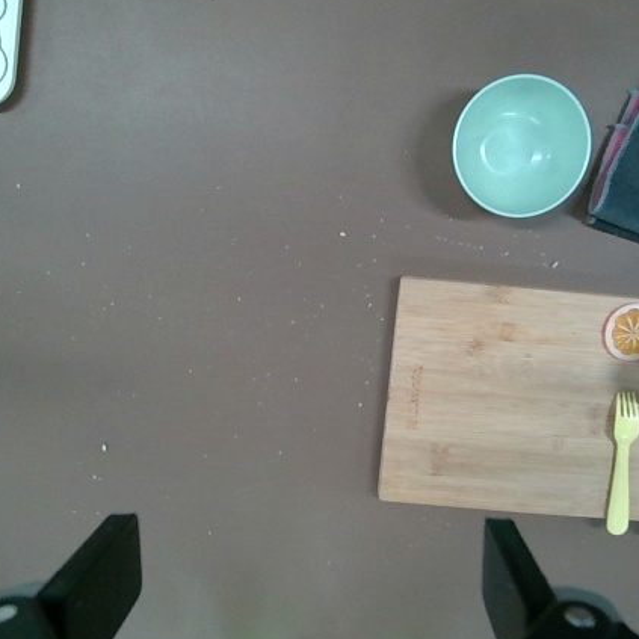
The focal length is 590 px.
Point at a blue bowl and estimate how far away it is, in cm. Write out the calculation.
Location: (521, 139)
Opposite edges: (522, 74), (522, 216)
Size in the image = 216 - 74 = 142 px
Real size ≈ 12.0 cm
Distance from the camera = focal length * real size / size in the image = 590 * 12.0 / 142 = 49.9 cm
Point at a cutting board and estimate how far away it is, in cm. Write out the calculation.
Location: (505, 378)
Opposite edges: (544, 512), (564, 292)
Size in the image = sqrt((564 - 544)^2 + (512 - 292)^2) = 221 px
Real size ≈ 23.4 cm
Distance from the camera = focal length * real size / size in the image = 590 * 23.4 / 221 = 62.5 cm
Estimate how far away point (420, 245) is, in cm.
57.4
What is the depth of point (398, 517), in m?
0.632
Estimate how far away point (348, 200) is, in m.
0.566
